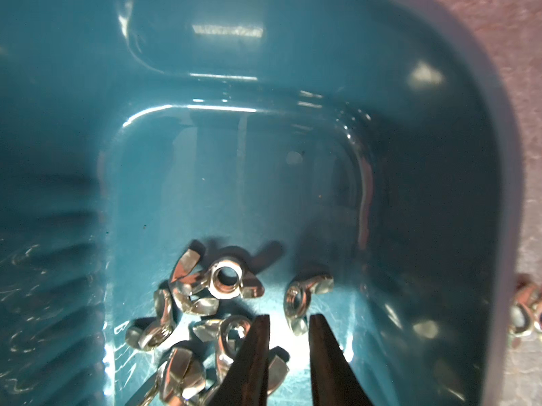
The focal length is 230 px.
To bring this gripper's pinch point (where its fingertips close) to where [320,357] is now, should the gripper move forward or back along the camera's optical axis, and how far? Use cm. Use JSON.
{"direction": "back", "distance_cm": 2.3}

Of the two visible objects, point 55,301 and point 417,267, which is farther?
point 55,301

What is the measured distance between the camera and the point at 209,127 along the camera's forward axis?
0.116 m

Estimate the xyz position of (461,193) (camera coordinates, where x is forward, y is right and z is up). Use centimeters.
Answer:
(6.0, 5.3, 0.3)

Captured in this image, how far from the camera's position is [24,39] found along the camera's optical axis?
7.1 cm

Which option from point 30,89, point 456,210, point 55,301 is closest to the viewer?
point 456,210

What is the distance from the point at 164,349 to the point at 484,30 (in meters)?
0.223

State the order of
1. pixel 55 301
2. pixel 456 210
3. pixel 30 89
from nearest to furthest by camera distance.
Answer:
pixel 456 210 < pixel 30 89 < pixel 55 301

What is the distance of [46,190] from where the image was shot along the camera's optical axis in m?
0.101

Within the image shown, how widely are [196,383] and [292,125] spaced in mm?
126

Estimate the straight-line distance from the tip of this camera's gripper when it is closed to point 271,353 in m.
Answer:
0.040

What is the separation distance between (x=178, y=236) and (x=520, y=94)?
185mm

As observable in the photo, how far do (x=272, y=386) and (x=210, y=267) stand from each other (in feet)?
0.223

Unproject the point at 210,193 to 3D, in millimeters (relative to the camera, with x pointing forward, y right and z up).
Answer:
(120, -30, 5)

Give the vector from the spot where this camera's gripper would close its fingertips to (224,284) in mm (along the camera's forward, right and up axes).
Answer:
(26, -31, 10)

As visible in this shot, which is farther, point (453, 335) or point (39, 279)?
point (39, 279)

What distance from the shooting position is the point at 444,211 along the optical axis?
67 millimetres

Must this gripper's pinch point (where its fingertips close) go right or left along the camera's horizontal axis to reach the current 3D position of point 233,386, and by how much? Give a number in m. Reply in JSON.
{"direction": "left", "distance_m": 0.017}

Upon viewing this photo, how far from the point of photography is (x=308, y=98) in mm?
106

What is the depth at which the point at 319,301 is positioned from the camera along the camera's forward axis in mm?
120

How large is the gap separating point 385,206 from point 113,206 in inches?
5.32

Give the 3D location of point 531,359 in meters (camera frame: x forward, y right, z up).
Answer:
(0.114, 0.140, -0.078)

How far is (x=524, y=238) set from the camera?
0.110 metres

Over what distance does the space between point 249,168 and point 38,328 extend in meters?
0.110

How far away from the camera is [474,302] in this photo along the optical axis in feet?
0.187

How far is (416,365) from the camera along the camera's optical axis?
0.080 m

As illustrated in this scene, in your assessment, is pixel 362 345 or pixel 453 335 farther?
pixel 362 345
